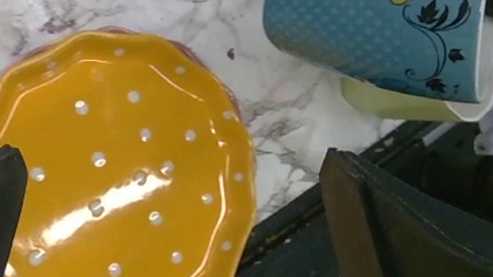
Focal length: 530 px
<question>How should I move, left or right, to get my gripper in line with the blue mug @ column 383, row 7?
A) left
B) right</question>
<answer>B) right</answer>
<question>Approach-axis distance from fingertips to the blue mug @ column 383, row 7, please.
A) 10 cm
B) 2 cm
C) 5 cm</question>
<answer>A) 10 cm</answer>
